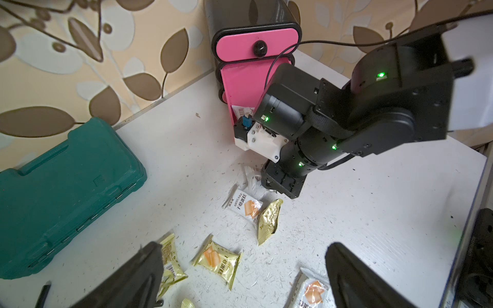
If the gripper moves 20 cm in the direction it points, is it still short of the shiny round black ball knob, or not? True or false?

true

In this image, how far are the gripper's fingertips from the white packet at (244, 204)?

24.8 cm

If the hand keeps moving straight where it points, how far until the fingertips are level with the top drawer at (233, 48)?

35.0 cm

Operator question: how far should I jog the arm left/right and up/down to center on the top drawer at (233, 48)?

2.4 cm left, 10.8 cm up

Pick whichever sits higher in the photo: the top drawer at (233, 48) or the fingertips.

the top drawer at (233, 48)

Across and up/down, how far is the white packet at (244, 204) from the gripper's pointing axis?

0.3 cm left, 15.0 cm down

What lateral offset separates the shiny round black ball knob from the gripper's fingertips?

2.8 cm right

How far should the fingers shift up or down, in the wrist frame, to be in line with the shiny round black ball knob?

11.2 cm up

